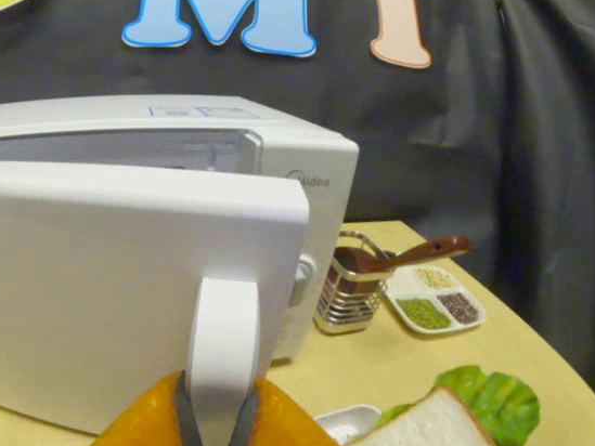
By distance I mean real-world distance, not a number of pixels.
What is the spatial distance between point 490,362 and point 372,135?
535 mm

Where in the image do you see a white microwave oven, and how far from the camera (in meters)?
(121, 189), 0.110 meters

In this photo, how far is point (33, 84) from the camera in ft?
1.33

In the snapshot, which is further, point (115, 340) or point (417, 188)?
point (417, 188)

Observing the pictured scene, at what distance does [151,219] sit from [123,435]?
0.08m

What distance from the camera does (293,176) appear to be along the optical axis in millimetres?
235

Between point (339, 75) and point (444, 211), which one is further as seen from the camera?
point (444, 211)

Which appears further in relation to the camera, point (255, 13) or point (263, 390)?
point (255, 13)

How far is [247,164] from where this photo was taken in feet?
0.75

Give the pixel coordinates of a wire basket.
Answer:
(349, 292)

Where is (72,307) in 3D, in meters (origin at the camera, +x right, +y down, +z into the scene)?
(-0.097, 0.044, 0.125)

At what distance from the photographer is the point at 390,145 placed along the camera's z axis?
0.73 meters

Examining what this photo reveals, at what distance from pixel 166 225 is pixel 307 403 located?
0.986 feet

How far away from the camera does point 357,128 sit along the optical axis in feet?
2.28

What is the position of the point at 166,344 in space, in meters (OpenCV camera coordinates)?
(-0.058, 0.064, 0.141)

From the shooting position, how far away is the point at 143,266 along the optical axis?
4.80 inches

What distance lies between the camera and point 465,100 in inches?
30.14

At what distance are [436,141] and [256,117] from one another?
0.64 meters

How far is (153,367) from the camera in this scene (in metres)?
0.15
